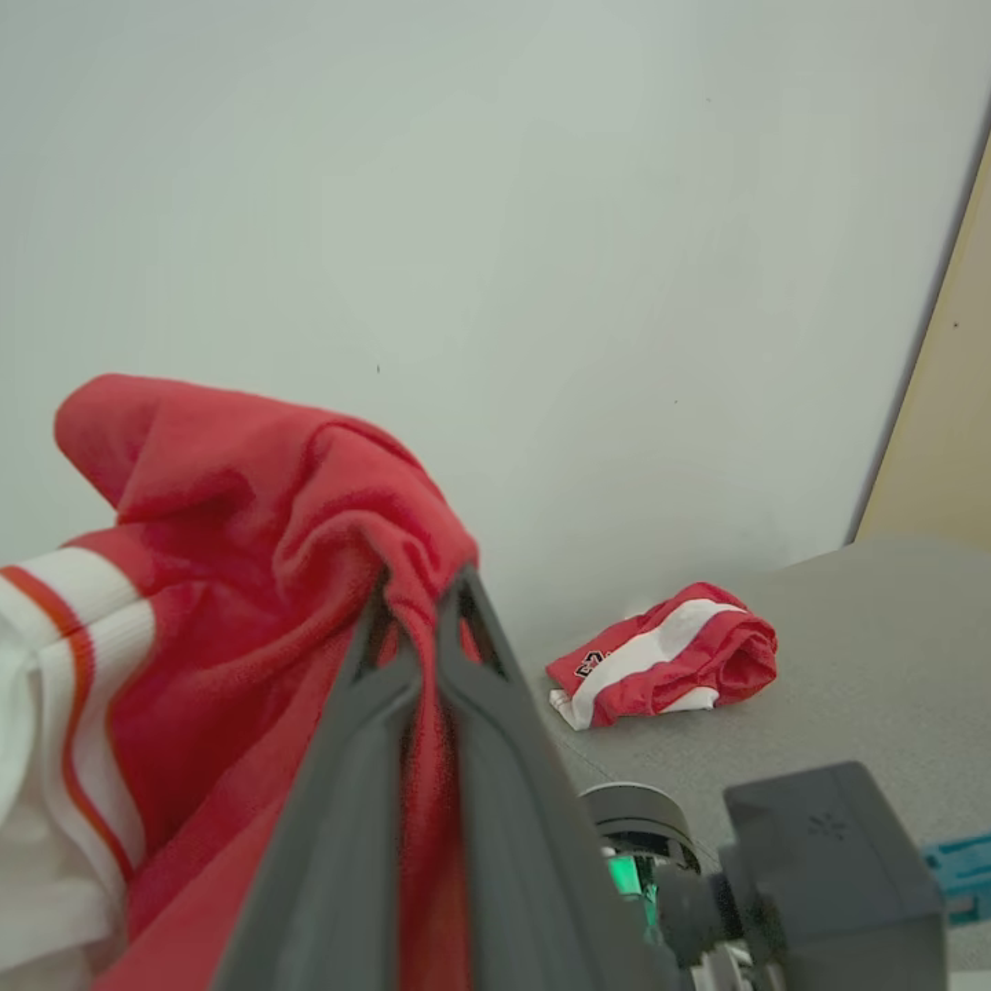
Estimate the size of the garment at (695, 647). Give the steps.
Actual size: about 19.5 cm
Edges: (554, 681), (773, 629)
Size in the image = sqrt((773 - 554)^2 + (681 - 629)^2) = 225 px
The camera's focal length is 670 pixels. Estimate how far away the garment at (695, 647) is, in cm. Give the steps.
Depth = focal length * actual size / size in the image = 670 * 19.5 / 225 = 58.1 cm
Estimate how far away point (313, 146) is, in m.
0.604
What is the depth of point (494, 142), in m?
0.708
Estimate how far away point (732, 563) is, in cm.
134.5
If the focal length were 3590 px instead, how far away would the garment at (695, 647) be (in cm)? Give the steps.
Depth = focal length * actual size / size in the image = 3590 * 19.5 / 225 = 311.1 cm
